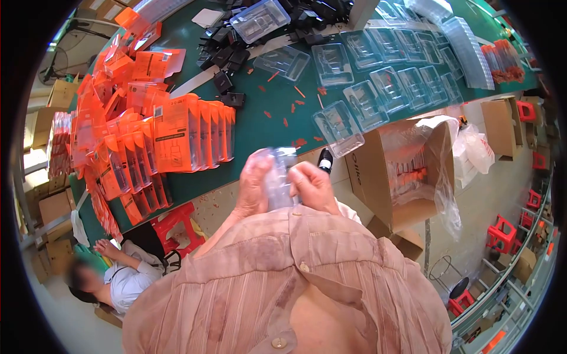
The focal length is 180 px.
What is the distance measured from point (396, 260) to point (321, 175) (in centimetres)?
18.0

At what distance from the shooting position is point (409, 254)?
41.41 inches

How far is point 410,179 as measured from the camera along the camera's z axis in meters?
0.800

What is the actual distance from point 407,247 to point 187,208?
5.757 feet

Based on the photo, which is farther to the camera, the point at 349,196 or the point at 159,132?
the point at 349,196

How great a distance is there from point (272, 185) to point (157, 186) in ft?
1.301

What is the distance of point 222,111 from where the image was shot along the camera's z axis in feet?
1.170

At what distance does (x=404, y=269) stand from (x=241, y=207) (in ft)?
0.916

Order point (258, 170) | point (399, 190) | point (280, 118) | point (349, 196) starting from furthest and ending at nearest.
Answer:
1. point (349, 196)
2. point (399, 190)
3. point (280, 118)
4. point (258, 170)

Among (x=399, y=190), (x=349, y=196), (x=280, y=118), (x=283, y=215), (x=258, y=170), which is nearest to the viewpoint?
(x=283, y=215)

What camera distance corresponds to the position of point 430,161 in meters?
0.735

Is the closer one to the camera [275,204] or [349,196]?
[275,204]

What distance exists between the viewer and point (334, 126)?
424mm

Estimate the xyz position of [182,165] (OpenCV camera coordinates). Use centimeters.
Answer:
(-18.0, -3.3, 26.2)

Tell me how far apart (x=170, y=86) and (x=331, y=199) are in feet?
1.892

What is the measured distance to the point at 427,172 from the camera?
803 millimetres

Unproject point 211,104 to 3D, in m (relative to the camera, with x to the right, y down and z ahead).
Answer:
(-0.155, -0.160, 0.308)

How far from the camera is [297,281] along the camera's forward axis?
0.502ft

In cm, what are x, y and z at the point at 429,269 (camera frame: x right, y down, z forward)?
(159.0, 96.6, 144.3)

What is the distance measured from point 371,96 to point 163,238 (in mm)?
1356

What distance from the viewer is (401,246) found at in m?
1.026

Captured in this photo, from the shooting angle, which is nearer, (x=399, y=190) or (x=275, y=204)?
(x=275, y=204)

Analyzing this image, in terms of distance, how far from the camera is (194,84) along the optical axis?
1.320 ft
